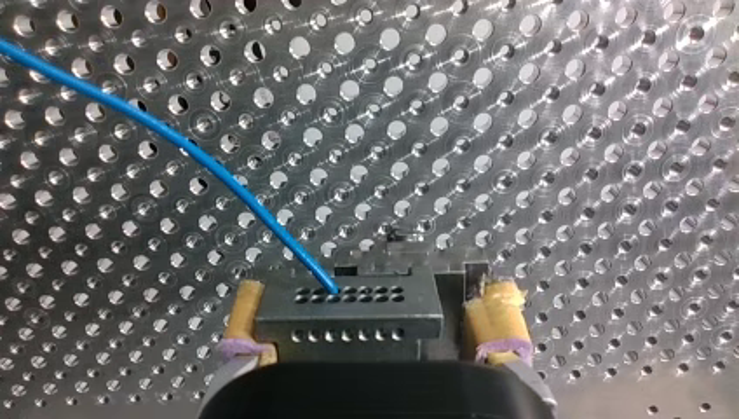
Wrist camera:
**In this picture, how far from the camera is the surface at 617,135 in centimetres?**
27.9 centimeters

**depth of the surface at 666,313
Measure in centimetres.**
32.0 centimeters

**Compute the depth of the surface at 53,93 in camera coordinates. Measure in centimetres.**
28.0 centimeters

**What distance is the surface at 251,109 from the camera at in centimetres?**
28.2 centimeters

**From the surface at 689,250, how far is the surface at 199,217 in centimetres?**
28.6 centimeters

**How much distance separates the camera from the surface at 689,250 in centimetres?**
30.2 centimeters

